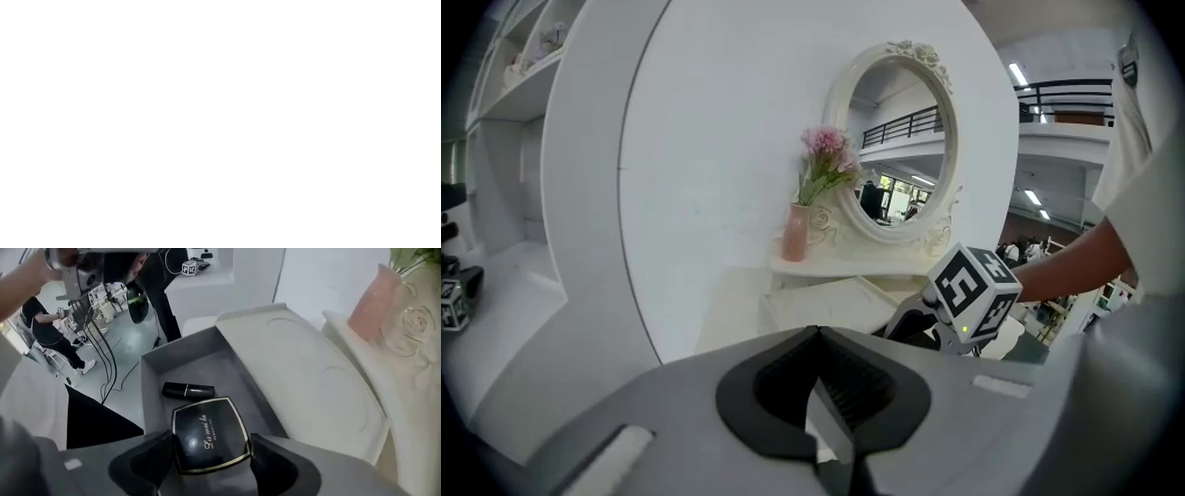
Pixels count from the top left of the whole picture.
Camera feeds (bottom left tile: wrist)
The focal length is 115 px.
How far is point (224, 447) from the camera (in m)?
0.09
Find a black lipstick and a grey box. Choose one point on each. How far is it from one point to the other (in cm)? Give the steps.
Black lipstick: pixel (188, 390), depth ≈ 15.2 cm
Grey box: pixel (195, 358), depth ≈ 19.5 cm
Offset in the image plane ≈ 5.0 cm
Depth offset = 19.5 − 15.2 = 4.3 cm
Total distance = √(offset in the image plane² + depth offset²) = √(5.0² + 4.3²) = 6.6 cm
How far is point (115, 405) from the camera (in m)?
1.04
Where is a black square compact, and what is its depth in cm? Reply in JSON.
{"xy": [207, 433], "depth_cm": 9.5}
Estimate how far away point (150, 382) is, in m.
0.15
